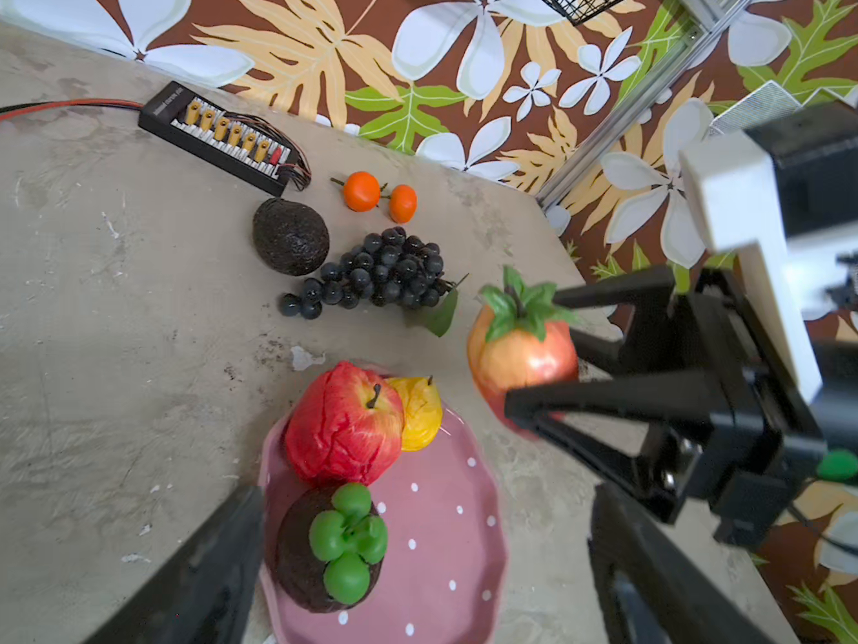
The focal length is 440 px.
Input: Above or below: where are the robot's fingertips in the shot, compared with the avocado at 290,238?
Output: below
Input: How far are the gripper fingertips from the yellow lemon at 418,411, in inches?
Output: 8.9in
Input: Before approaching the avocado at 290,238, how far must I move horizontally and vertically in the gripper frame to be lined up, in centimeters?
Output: 11.2cm to the left, then 5.5cm down
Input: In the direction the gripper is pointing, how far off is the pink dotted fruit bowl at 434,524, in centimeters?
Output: 14.4cm
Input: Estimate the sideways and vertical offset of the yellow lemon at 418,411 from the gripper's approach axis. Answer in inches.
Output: 0.2in to the left, then 5.7in down
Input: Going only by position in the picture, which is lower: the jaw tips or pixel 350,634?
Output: pixel 350,634
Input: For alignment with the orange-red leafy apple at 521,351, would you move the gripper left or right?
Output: right
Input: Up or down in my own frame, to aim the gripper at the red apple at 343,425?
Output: down
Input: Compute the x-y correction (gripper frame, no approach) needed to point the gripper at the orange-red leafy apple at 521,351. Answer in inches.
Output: 1.6in to the right, then 1.1in down
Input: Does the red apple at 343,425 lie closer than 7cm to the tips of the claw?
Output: no
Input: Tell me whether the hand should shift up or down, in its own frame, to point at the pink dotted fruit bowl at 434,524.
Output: down
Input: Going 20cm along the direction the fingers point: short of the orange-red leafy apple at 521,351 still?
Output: no
